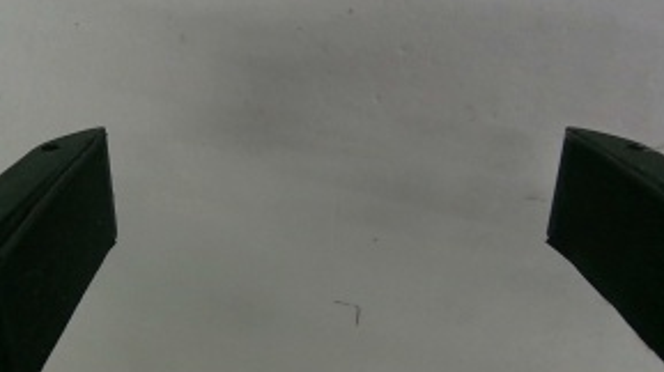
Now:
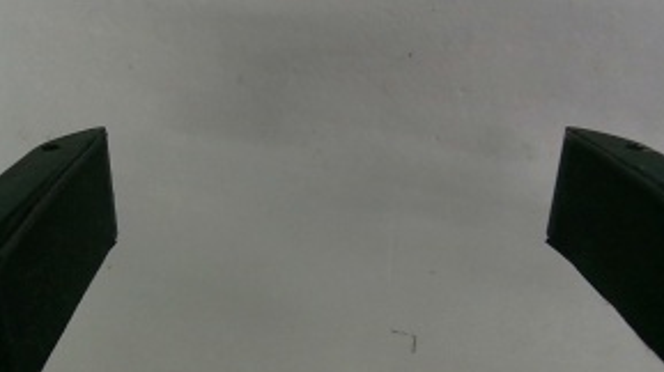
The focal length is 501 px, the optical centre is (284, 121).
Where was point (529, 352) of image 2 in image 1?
[476, 326]
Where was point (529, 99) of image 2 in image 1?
[471, 58]
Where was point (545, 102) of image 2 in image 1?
[488, 61]
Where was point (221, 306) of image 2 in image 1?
[166, 273]
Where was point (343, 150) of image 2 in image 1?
[284, 111]
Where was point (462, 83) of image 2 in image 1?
[403, 42]
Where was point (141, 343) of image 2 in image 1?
[87, 310]
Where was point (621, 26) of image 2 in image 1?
out of view
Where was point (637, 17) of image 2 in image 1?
out of view
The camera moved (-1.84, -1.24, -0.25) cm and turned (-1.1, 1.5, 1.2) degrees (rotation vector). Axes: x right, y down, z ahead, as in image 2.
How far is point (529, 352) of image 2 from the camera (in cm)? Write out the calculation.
In image 1: (476, 326)
Lens distortion: small
With the camera's turn undone = (476, 326) rotated by (1.1, -1.5, -1.2) degrees = (464, 309)
Shift in x = 464 - 529 = -65 px
Pixels from centre = 464 - 284 = 180 px
Depth = (focal length * move right - pixels from centre * move ahead) / shift = (501 * (-1.84) - 180 * (-0.25)) / (-65) = (-921.84 - (-45)) / (-65) = -876.84 / (-65) = 13.5 cm
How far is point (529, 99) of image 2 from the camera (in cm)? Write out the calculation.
In image 1: (471, 58)
Lens distortion: small
With the camera's turn undone = (471, 58) rotated by (1.1, -1.5, -1.2) degrees = (455, 45)
Shift in x = 455 - 529 = -74 px
Pixels from centre = 455 - 284 = 171 px
Depth = (focal length * move right - pixels from centre * move ahead) / shift = (501 * (-1.84) - 171 * (-0.25)) / (-74) = (-921.84 - (-42.75)) / (-74) = -879.09 / (-74) = 11.9 cm
